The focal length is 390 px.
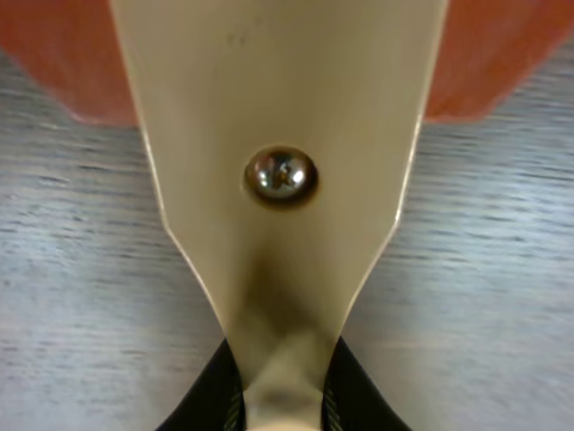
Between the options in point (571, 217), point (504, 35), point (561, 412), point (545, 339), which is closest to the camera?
point (504, 35)

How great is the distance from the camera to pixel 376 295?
8.8 centimetres

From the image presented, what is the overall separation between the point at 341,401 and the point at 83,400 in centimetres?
8.6

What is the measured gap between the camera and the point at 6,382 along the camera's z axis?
0.348ft

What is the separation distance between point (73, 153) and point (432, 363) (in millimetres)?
99

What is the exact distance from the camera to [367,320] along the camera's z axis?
9.3cm

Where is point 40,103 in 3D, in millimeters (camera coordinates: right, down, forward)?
(-39, -18, 61)

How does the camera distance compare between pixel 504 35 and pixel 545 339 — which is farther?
pixel 545 339

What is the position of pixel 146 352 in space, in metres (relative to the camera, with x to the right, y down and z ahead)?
(-0.036, 0.035, 0.099)

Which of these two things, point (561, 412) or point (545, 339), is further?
point (561, 412)

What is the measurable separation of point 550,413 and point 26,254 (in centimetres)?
15.5

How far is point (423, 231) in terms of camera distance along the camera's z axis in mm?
78

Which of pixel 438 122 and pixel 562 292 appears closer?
pixel 438 122

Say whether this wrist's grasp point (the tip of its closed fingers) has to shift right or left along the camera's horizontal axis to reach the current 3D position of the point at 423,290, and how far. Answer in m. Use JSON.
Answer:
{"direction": "right", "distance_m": 0.032}

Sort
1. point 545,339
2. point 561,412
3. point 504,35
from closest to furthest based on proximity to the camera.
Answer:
point 504,35
point 545,339
point 561,412

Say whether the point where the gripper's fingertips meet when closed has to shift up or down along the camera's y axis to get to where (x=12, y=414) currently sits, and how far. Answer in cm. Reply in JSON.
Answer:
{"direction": "down", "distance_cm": 2.6}

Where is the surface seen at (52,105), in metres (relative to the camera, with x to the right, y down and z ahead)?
(-0.037, -0.017, 0.061)

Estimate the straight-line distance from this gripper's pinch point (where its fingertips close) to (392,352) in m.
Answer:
0.029

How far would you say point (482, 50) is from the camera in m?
0.055

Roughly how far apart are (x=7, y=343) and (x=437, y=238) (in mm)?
105

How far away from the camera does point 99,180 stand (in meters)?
0.069

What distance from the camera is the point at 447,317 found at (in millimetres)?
94

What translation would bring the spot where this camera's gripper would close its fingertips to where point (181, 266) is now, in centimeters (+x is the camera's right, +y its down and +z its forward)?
(-2.1, -2.3, -1.3)

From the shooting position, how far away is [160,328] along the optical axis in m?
0.093

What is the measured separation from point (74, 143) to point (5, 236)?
28 mm

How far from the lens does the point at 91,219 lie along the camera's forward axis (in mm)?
74

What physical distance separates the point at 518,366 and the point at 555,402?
27mm
